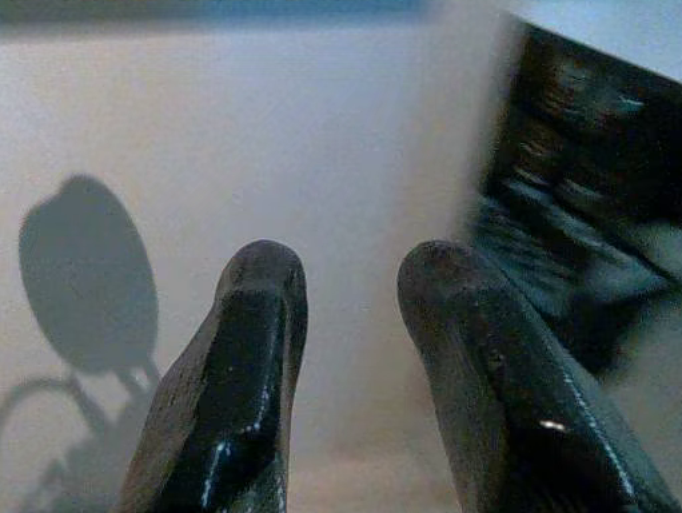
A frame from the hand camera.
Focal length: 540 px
Q: Taking depth into account, what's the distance between the point at (211, 82) and the point at (159, 156)?
A: 9 cm
Q: which is nearer, the point at (211, 82) or the point at (264, 405)
A: the point at (264, 405)
Q: Is the camera closer to the point at (75, 376) than to the point at (35, 247)?
A: nope
Q: Give me the range from the camera to the point at (235, 92).
A: 50 cm
Q: how far is the point at (75, 376) from the point at (264, 405) in real life
A: 69 cm
Q: does the camera sit more than 22 cm from the point at (159, 156)
A: yep
Q: Does the point at (202, 70) fall at a range of less than 70 cm from the camera?
A: yep
